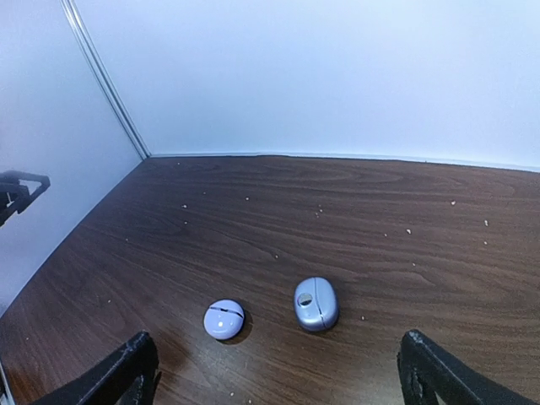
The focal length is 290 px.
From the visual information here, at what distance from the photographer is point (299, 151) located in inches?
22.95

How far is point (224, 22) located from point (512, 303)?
24.24 inches

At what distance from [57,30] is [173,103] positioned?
0.450m

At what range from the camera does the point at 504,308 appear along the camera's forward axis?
0.735 ft

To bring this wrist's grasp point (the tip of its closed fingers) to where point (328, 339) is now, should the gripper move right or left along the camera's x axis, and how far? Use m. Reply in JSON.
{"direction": "right", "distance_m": 0.056}

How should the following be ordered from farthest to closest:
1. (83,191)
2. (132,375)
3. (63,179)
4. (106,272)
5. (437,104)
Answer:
(83,191) > (63,179) > (106,272) > (437,104) > (132,375)

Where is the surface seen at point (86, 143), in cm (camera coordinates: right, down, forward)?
(-55.3, -16.8, 70.9)

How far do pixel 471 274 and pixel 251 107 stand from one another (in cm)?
49.6

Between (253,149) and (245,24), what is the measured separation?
0.281 metres

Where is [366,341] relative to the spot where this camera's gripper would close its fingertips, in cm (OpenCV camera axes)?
(9.4, 9.0, 16.8)

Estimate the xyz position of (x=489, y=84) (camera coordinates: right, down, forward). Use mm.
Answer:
(329, -177, 326)

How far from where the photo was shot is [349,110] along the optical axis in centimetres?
47.9

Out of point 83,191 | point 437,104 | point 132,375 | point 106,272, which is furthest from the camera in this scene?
point 83,191

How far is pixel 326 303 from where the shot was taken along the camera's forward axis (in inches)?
11.10

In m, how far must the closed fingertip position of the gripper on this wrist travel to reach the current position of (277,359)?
0.215

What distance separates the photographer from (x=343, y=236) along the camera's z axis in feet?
1.241

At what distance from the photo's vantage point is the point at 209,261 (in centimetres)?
41.7

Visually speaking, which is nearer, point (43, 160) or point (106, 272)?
point (106, 272)

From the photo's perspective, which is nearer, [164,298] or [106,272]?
[164,298]

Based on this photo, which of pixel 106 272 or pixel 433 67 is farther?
pixel 106 272

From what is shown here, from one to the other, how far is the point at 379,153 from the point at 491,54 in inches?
10.65

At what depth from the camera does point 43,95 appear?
567 millimetres

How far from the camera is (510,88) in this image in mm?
309

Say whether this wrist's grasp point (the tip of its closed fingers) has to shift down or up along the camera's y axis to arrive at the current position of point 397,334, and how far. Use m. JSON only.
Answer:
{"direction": "down", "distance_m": 0.083}

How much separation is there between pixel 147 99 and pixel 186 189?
1.041 feet

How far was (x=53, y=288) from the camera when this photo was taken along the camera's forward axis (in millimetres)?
478

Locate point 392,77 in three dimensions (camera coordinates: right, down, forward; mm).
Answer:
(189, -197, 402)
